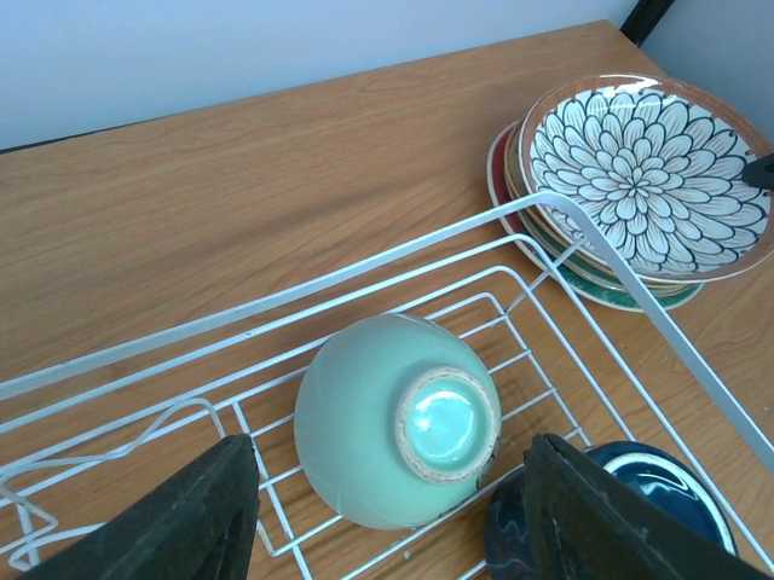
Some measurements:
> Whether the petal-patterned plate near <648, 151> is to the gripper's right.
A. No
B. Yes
B
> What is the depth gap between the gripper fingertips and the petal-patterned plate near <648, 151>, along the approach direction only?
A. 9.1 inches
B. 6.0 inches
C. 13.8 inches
C
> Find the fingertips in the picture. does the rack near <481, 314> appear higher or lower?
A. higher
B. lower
A
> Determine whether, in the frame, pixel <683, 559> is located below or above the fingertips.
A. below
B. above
A
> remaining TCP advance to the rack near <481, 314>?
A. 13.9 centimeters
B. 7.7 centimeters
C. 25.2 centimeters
C
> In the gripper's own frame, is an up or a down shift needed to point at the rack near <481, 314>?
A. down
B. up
A
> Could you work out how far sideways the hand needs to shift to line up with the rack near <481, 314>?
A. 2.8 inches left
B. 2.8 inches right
B
